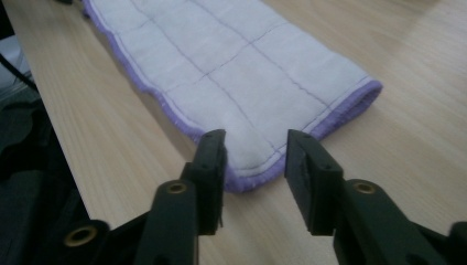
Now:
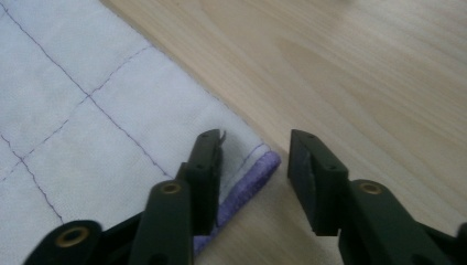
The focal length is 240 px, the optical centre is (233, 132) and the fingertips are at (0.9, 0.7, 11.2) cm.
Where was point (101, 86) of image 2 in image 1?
[259, 38]
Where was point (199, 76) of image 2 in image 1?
[324, 40]
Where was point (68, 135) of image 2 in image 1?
[238, 62]
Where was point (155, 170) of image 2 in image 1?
[295, 87]
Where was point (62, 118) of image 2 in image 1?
[233, 54]
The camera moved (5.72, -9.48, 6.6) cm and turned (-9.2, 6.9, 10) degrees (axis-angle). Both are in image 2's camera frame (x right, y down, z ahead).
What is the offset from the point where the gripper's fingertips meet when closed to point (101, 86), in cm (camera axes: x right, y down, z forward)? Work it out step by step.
Same point in image 1: (259, 38)
Lens distortion: small
Without the rotation = (259, 38) rotated by (9.2, -6.9, -10) degrees = (209, -10)
Parallax in x = 209 − 101 = 108 px
Pixels from centre = 209 − 233 = -24 px
Depth = (focal length × move right − pixels from centre × move ahead) ÷ parallax = (240 × 5.72 − (-24) × 6.6) ÷ 108 = (1372.8 − (-158.4)) ÷ 108 = 1531.2 ÷ 108 = 14.2 cm
Right of the camera = (x − centre x) × depth ÷ focal length = (101 − 233) × 14.2 ÷ 240 = -7.8 cm
Down from the camera = (y − centre y) × depth ÷ focal length = (86 − 132) × 14.2 ÷ 240 = -2.7 cm
Offset = (right, down, depth) − fingertips = (-7.8, -2.7, 14.2) − (0.9, 0.7, 11.2) = (-8.7, -3.4, 3.0) cm
Between the fingers? no
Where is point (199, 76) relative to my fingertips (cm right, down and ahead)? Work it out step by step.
Same point in image 1: (324, 40)
Lens distortion: small
Without the rotation = (324, 40) rotated by (9.2, -6.9, -10) degrees = (277, -16)
Parallax in y = -16 − 76 = -92 px
Pixels from centre = -16 − 132 = -148 px
Depth = (focal length × move down − pixels from centre × move ahead) ÷ parallax = (240 × (-9.48) − (-148) × 6.6) ÷ (-92) = (-2275.2 − (-976.8)) ÷ (-92) = -1298.4 ÷ (-92) = 14.1 cm
Right of the camera = (x − centre x) × depth ÷ focal length = (199 − 233) × 14.1 ÷ 240 = -2.0 cm
Down from the camera = (y − centre y) × depth ÷ focal length = (76 − 132) × 14.1 ÷ 240 = -3.3 cm
Offset = (right, down, depth) − fingertips = (-2.0, -3.3, 14.1) − (0.9, 0.7, 11.2) = (-2.9, -4.0, 2.9) cm
Between the fingers? no
